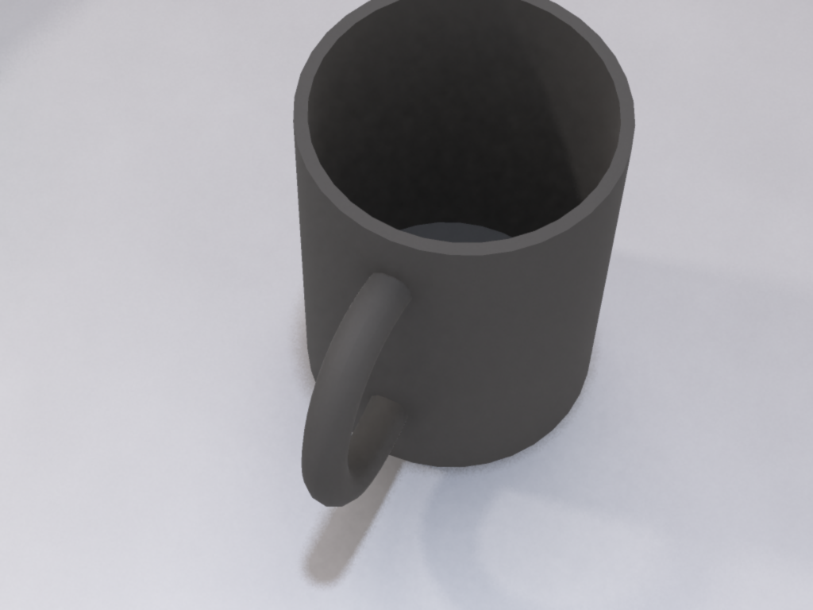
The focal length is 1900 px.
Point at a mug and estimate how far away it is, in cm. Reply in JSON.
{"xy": [452, 168], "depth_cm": 47.3}
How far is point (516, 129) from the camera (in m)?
0.45
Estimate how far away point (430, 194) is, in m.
0.48
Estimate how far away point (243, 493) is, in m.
0.46
